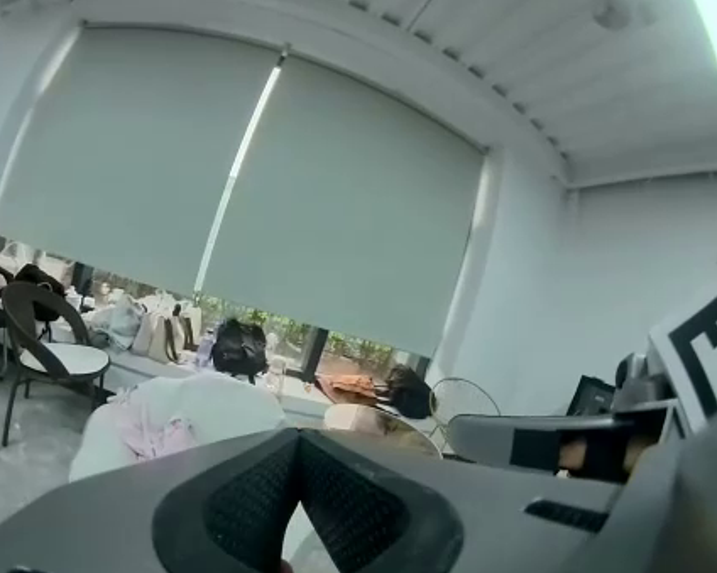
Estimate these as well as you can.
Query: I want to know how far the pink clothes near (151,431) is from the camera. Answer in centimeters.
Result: 60.9 centimeters
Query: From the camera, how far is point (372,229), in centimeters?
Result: 168.4 centimeters
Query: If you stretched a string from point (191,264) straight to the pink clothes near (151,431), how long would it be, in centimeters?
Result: 94.8 centimeters
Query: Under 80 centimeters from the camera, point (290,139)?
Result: no
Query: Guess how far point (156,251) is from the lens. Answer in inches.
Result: 45.7 inches
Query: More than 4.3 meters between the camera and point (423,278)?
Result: no
